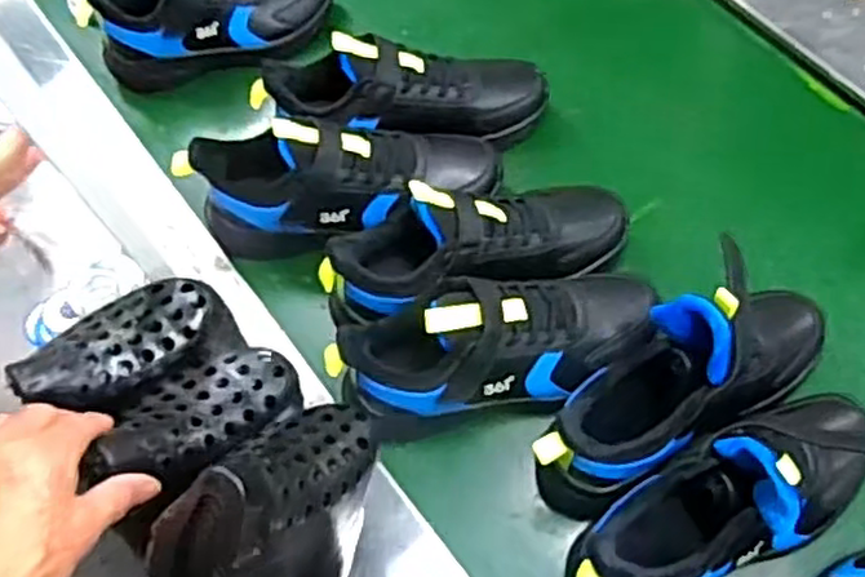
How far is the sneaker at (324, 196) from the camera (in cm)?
74.6
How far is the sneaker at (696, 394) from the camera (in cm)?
64.4
